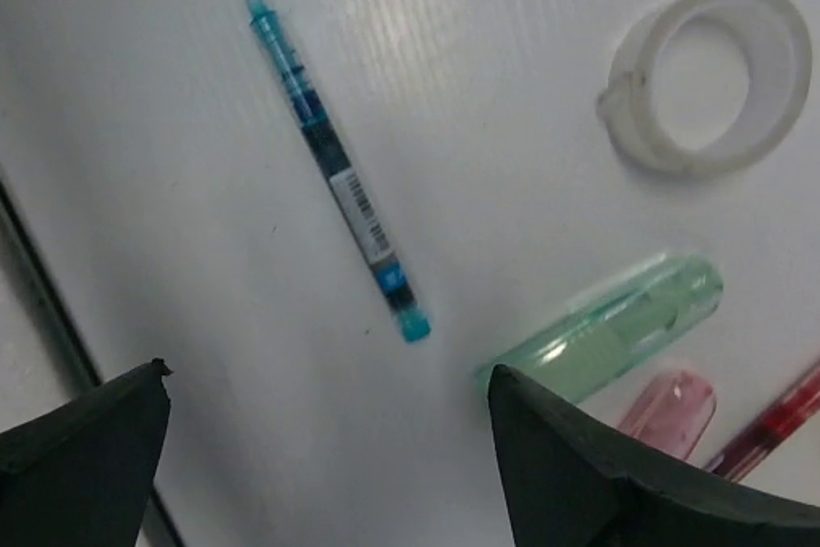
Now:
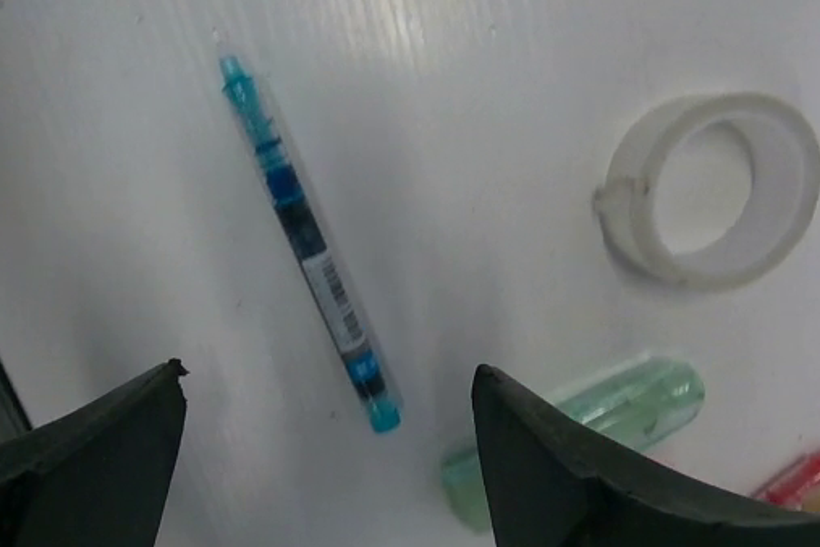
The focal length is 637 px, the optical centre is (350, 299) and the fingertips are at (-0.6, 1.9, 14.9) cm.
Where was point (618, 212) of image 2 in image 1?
[619, 108]
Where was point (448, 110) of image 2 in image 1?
[455, 30]
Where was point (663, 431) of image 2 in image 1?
[684, 325]
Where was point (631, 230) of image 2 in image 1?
[635, 126]
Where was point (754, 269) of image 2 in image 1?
[756, 150]
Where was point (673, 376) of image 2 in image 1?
[690, 270]
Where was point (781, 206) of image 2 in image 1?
[777, 88]
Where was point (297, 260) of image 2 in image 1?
[324, 177]
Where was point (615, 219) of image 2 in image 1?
[618, 118]
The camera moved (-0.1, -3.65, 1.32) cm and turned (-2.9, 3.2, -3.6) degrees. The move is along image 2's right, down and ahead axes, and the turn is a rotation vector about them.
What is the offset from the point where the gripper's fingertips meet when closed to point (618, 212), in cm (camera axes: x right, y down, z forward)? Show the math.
Match in image 1: (619, 108)
Lens distortion: small
Without the rotation = (619, 108) rotated by (2.9, -3.2, 3.6) degrees = (594, 93)
Shift in y = 93 - 212 = -119 px
Pixels from centre = 93 - 299 = -206 px
Depth = (focal length · move down - pixels from centre · move ahead) / shift = (637 · (-3.65) - (-206) · 1.32) / (-119) = (-2325.05 - (-271.92)) / (-119) = -2053.13 / (-119) = 17.3 cm
Right of the camera = (x - centre x) · depth / focal length = (618 - 350) · 17.3 / 637 = 7.3 cm
Down from the camera = (y - centre y) · depth / focal length = (212 - 299) · 17.3 / 637 = -2.4 cm
From the fingertips = (right, down, depth) - fingertips = (7.3, -2.4, 17.3) - (-0.6, 1.9, 14.9) = (7.9, -4.3, 2.4) cm
Would the fingertips close on that exact spot? no
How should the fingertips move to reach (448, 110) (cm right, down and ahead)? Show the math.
Match in image 1: (455, 30)
Lens distortion: small
Without the rotation = (455, 30) rotated by (2.9, -3.2, 3.6) degrees = (439, 0)
Shift in y = 0 - 110 = -110 px
Pixels from centre = 0 - 299 = -299 px
Depth = (focal length · move down - pixels from centre · move ahead) / shift = (637 · (-3.65) - (-299) · 1.32) / (-110) = (-2325.05 - (-394.68)) / (-110) = -1930.37 / (-110) = 17.5 cm
Right of the camera = (x - centre x) · depth / focal length = (448 - 350) · 17.5 / 637 = 2.7 cm
Down from the camera = (y - centre y) · depth / focal length = (110 - 299) · 17.5 / 637 = -5.2 cm
From the fingertips = (right, down, depth) - fingertips = (2.7, -5.2, 17.5) - (-0.6, 1.9, 14.9) = (3.3, -7.1, 2.6) cm
Would the fingertips close on that exact spot? no
